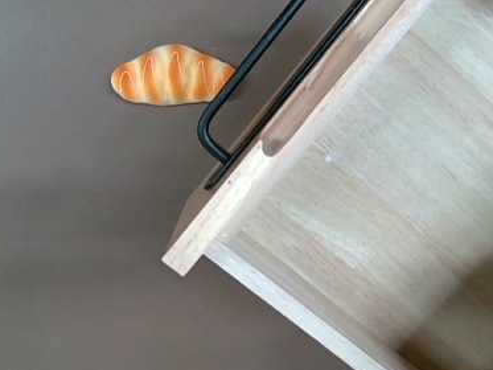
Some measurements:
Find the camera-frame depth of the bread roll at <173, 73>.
The z-distance from the camera to the bread roll at <173, 73> is 53.5 cm.
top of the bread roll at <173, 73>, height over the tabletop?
Measured up from the tabletop, the highest point of the bread roll at <173, 73> is at 3.0 cm.
